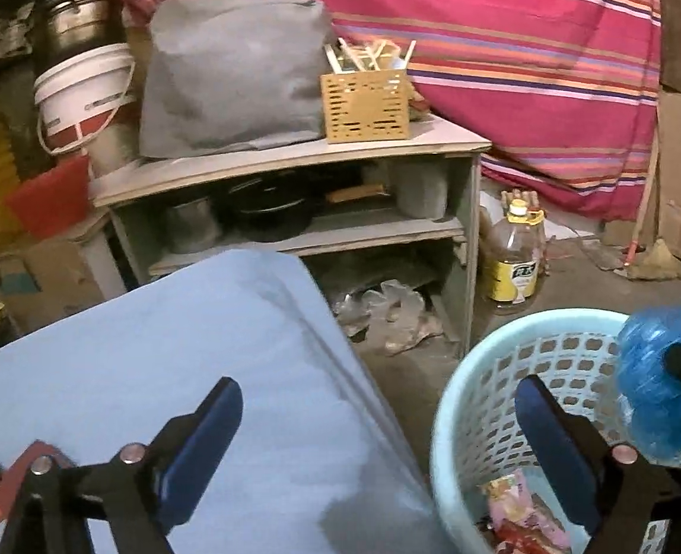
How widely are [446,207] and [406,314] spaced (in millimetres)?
295

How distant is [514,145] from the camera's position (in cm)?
97.9

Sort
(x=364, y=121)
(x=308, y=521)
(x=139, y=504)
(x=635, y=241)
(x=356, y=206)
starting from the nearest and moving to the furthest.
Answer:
(x=139, y=504) → (x=308, y=521) → (x=364, y=121) → (x=356, y=206) → (x=635, y=241)

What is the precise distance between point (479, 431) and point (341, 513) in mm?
168

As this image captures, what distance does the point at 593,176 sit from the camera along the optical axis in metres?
1.050

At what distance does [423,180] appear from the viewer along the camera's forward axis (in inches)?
28.90

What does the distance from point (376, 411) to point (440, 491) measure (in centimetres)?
11.3

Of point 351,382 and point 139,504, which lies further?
point 351,382

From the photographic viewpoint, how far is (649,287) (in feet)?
3.285

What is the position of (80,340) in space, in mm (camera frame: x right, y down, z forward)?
(-301, 72, 337)

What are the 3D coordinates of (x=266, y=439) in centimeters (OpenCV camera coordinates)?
(-5.3, 11.0, 22.9)

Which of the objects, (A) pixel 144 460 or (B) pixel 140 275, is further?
(B) pixel 140 275

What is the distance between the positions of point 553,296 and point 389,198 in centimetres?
67.6

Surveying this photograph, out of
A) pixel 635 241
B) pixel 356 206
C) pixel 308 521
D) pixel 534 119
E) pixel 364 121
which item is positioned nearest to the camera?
pixel 308 521

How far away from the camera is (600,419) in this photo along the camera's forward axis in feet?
0.928

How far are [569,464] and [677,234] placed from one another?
1.698m

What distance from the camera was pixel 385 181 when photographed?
815 millimetres

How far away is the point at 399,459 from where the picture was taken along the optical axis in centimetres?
21.2

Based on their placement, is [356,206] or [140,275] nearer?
[140,275]

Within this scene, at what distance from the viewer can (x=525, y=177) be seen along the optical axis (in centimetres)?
107.0

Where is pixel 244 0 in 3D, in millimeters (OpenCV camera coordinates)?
(-208, -549, 560)

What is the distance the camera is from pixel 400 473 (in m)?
0.198

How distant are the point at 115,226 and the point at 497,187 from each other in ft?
3.686
